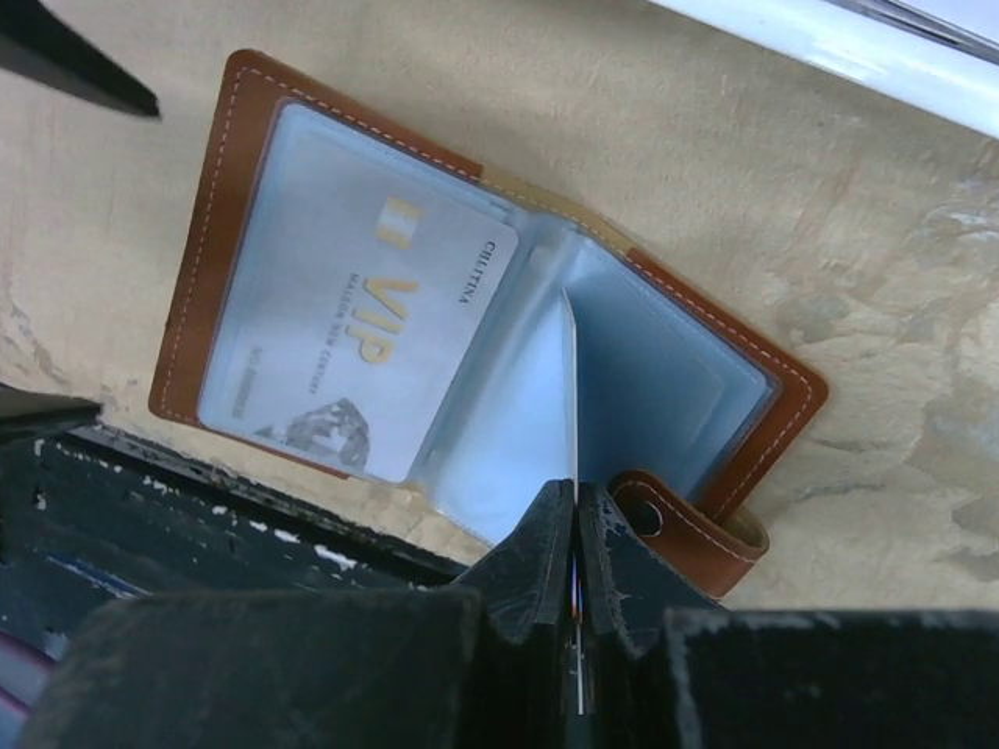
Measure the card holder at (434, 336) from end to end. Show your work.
Real size ≈ 15.2 cm
Edges: (191, 228), (781, 451)
Size in the image = √((781 - 191)² + (451 - 228)²) = 631 px
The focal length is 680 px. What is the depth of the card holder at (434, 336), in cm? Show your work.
Distance = focal length × real size / size in the image = 680 × 15.2 / 631 = 16.4 cm
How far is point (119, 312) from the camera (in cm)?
25.5
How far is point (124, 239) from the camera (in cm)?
24.2
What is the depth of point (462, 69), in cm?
17.2
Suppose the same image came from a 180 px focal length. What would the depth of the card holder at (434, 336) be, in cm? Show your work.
Distance = focal length × real size / size in the image = 180 × 15.2 / 631 = 4.3 cm
